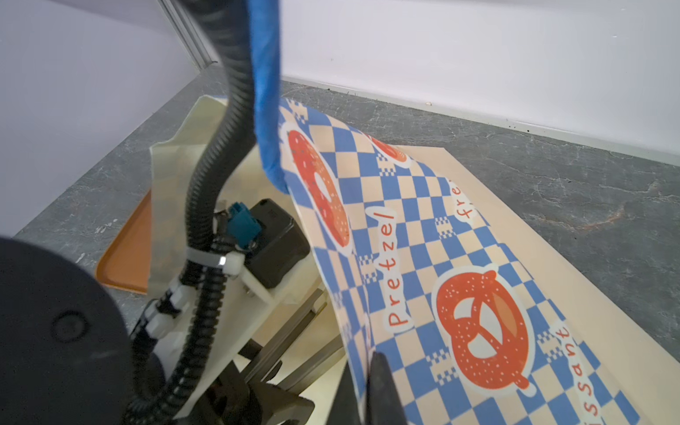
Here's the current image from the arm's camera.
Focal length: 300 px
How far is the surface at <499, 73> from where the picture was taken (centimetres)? I'd estimate 45.6cm.
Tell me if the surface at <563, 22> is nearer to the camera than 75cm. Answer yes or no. yes
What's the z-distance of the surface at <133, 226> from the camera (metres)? Looks like 0.522m.
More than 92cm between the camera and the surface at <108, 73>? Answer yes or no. no
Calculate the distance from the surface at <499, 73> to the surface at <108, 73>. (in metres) Roughly 0.784m in a straight line.
